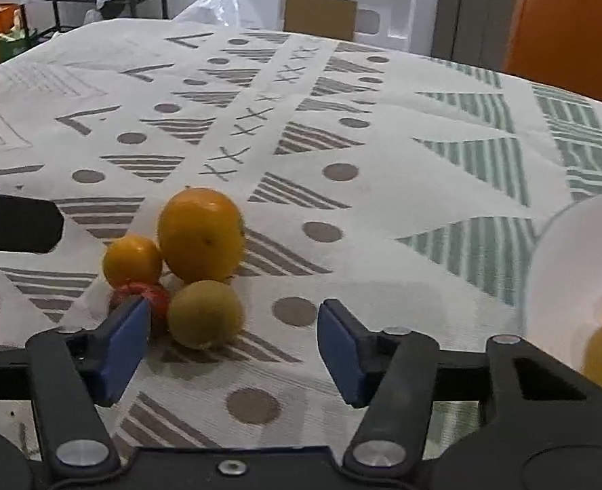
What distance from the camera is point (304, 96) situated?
0.35 m

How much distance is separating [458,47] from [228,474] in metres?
1.69

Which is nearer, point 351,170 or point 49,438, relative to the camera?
point 49,438

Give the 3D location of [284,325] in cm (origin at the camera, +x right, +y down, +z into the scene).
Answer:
(-0.6, 3.2, 19.9)

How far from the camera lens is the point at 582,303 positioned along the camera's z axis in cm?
19.2

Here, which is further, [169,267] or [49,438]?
[169,267]

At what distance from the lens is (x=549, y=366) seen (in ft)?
0.27

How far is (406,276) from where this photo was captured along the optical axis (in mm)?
220

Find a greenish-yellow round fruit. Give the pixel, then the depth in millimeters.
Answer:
(205, 313), 176 millimeters

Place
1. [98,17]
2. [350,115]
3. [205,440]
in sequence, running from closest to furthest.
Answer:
[205,440], [350,115], [98,17]

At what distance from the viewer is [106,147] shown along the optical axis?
280 mm

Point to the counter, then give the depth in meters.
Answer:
(422, 119), 0.324 meters

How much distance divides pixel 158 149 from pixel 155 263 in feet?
0.35

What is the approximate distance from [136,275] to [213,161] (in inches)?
3.99

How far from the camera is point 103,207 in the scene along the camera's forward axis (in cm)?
23.5

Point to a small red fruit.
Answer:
(149,292)

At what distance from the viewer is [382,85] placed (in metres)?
0.37

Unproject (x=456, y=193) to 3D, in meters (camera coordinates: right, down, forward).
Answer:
(0.084, -0.026, 0.261)

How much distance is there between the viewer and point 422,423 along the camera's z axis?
69 millimetres

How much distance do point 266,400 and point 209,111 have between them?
0.688ft
